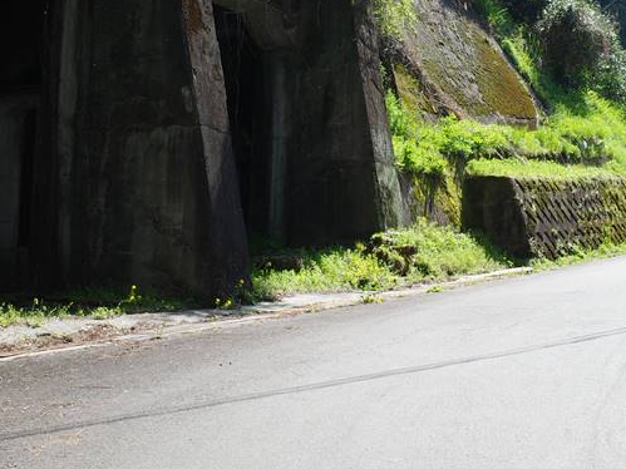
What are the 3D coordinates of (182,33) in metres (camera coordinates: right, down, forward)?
(-1.50, -2.36, 11.42)

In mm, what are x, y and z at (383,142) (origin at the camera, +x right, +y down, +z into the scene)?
(1152, -1499, 15477)

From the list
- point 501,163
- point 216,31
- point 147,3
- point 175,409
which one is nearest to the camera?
point 175,409

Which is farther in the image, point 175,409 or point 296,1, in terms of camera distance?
point 296,1

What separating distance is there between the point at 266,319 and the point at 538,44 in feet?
66.6

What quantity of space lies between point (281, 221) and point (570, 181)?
6973mm

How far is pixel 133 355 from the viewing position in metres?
7.97

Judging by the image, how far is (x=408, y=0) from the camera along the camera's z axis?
16957 millimetres

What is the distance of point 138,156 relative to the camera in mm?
11488

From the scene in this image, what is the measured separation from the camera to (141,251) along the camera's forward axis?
37.4ft

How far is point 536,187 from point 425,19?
6.66m

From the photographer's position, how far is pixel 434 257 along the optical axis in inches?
576

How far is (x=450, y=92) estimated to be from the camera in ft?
68.7

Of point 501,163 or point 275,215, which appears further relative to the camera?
point 501,163

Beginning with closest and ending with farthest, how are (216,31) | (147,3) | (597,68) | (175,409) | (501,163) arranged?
(175,409), (147,3), (216,31), (501,163), (597,68)

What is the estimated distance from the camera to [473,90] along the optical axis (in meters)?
22.0

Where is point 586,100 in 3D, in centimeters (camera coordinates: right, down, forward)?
(810, -397, 2765)

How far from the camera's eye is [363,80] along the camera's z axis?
1527cm

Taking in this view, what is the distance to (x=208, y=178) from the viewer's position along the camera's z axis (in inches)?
446

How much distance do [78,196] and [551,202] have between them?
9.76 meters

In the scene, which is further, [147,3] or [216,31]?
[216,31]

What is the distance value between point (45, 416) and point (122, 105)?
635 centimetres

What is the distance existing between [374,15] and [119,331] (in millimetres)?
8844
